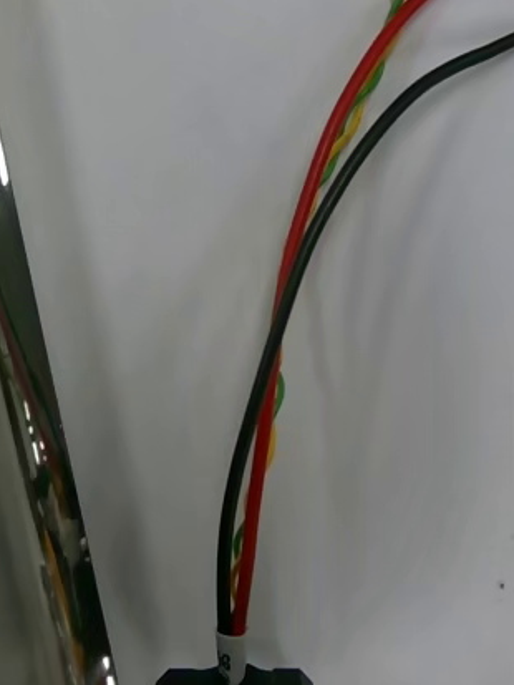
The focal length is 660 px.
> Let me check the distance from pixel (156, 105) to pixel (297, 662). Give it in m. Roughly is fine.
About 0.09 metres apart.
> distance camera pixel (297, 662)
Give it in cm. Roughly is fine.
I'd estimate 11 centimetres.
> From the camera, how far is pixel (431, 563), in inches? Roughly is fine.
The camera is 4 inches from pixel (431, 563).
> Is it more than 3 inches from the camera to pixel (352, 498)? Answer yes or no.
yes
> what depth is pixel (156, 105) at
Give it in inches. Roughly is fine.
It's roughly 4 inches from the lens.
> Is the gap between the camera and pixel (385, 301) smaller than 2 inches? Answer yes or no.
no
